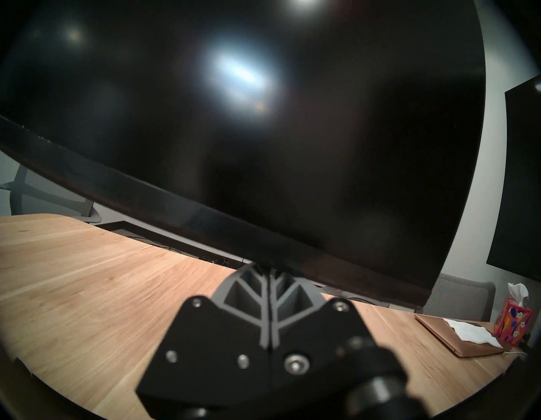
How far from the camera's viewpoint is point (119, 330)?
21.9cm

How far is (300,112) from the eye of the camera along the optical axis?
9.4cm

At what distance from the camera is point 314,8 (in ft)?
0.296

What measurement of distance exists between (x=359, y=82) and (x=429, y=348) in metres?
0.542

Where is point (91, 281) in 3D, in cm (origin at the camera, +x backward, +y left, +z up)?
(-28.6, 28.5, -12.3)

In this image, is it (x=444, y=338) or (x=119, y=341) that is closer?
(x=119, y=341)

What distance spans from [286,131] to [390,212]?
0.069 m

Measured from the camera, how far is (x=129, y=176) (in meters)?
0.080

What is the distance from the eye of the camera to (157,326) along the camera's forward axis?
0.836 feet

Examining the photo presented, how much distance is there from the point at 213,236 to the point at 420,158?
0.381 feet

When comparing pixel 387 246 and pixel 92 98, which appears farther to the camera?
pixel 387 246

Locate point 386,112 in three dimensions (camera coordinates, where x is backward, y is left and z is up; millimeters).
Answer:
(-101, -63, 49)

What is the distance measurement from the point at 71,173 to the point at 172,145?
0.151 ft

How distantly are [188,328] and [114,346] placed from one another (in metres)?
0.232

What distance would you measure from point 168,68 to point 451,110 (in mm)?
158

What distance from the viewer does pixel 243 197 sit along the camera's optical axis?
0.299 feet

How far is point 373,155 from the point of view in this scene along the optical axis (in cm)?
10.1

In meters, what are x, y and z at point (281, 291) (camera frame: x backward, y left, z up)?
(-0.093, -0.007, -0.040)

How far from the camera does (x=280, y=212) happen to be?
3.73 inches

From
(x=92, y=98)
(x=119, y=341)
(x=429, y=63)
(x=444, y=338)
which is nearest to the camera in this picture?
(x=92, y=98)

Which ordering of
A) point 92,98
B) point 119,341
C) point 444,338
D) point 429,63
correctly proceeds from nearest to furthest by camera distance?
point 92,98, point 429,63, point 119,341, point 444,338

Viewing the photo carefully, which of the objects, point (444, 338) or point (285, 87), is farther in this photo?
point (444, 338)

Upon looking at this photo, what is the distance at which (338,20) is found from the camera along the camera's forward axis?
0.305ft
